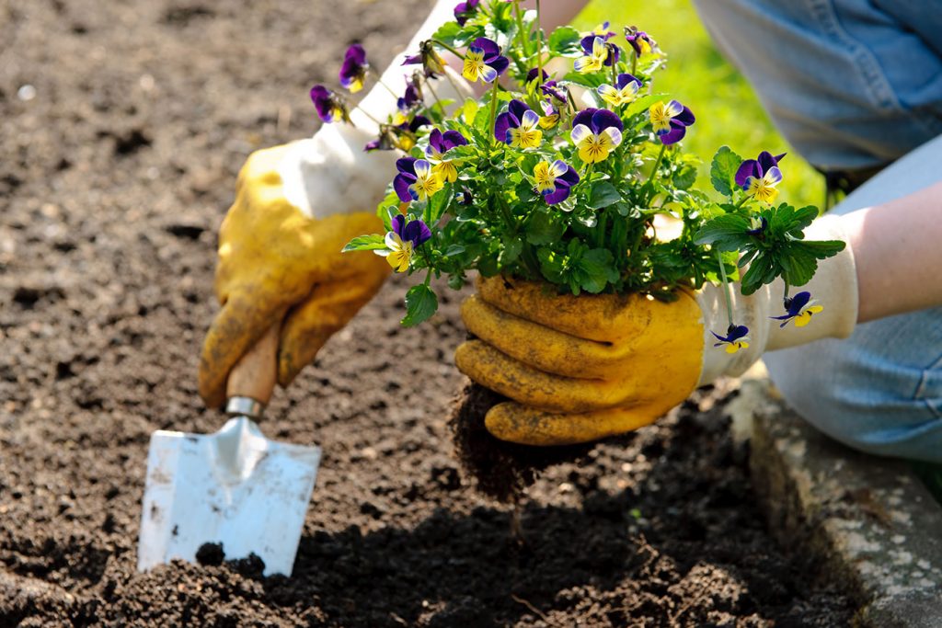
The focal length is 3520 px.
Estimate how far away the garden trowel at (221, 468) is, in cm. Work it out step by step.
Opposite edges: (274, 326), (272, 575)
True span ≈ 12.6 cm
Span in pixels = √((274 − 272)² + (575 − 326)²) = 249 px
Distance = focal length × true span / span in pixels = 3520 × 12.6 / 249 = 178.1 cm
